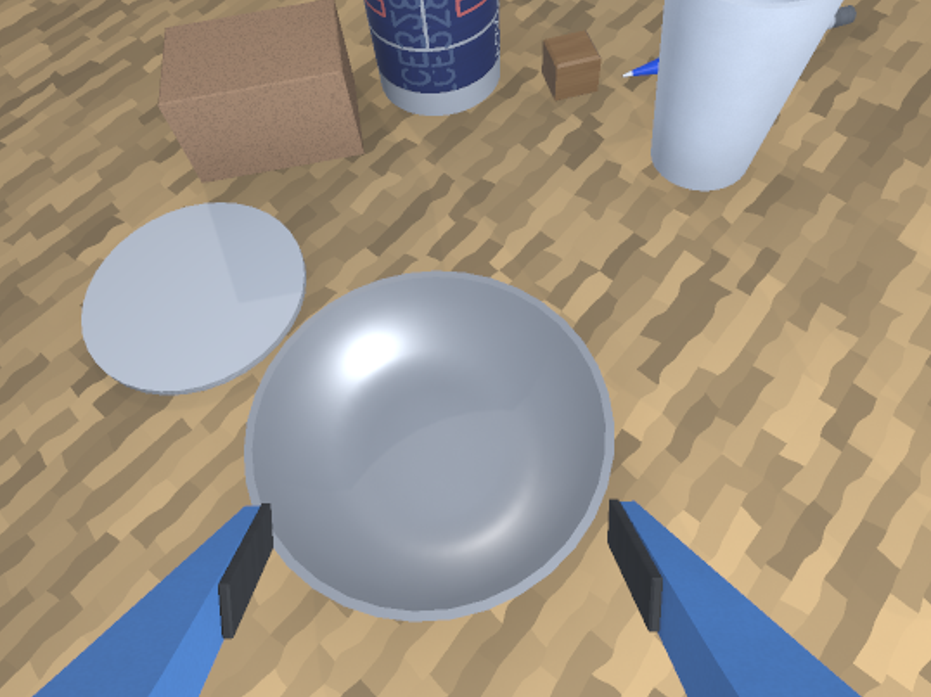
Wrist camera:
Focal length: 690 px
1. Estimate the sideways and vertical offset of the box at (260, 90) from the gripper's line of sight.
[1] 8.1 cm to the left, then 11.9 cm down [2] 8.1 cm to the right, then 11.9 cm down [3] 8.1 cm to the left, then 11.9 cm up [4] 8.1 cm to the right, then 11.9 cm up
[3]
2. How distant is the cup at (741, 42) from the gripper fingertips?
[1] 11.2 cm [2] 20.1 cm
[2]
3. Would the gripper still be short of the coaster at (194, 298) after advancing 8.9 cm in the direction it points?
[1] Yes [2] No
[1]
